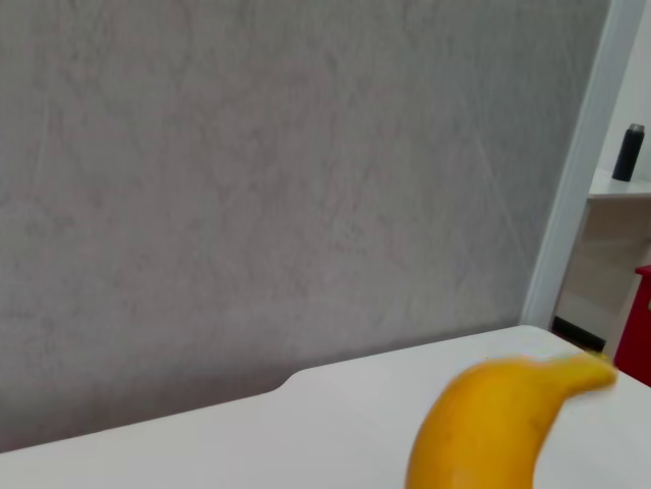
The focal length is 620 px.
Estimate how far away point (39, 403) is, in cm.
49.0
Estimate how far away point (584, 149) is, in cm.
74.2
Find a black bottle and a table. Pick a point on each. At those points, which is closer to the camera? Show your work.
Black bottle: pixel (630, 152), depth ≈ 149.2 cm
Table: pixel (255, 439), depth ≈ 51.2 cm
Depths: 51.2 < 149.2
Answer: table
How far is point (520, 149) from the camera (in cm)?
69.7
